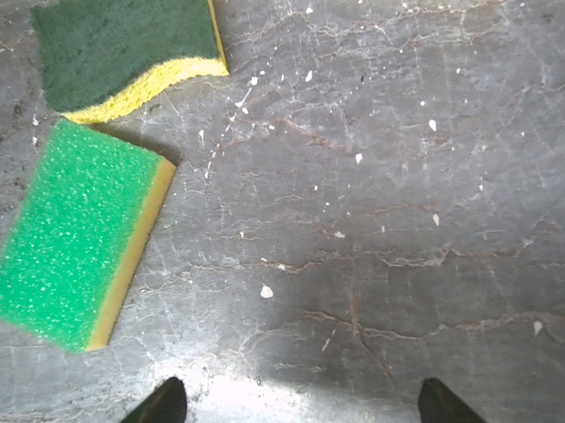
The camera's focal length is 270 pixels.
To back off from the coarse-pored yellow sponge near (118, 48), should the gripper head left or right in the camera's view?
right

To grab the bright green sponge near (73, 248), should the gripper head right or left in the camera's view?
left

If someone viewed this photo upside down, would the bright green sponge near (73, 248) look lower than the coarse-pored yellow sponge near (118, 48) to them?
no

